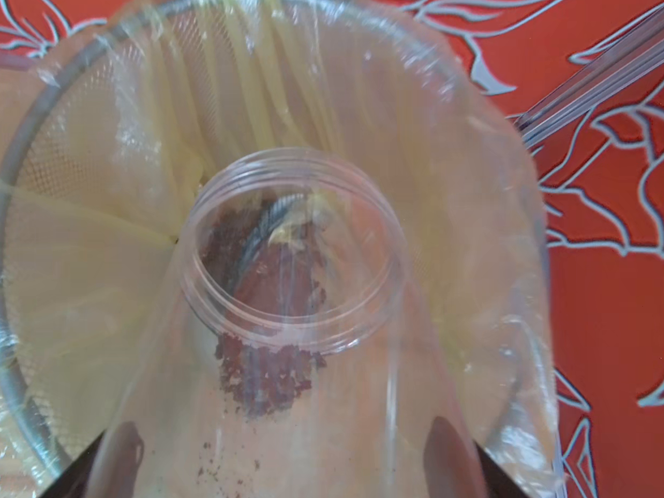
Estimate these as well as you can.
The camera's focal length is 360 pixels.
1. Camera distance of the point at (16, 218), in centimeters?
13.7 centimeters
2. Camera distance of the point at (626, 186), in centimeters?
47.0 centimeters
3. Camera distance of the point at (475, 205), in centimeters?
17.5 centimeters
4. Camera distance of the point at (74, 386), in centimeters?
14.2 centimeters
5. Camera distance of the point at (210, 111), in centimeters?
24.3 centimeters
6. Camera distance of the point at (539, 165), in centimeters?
60.8 centimeters
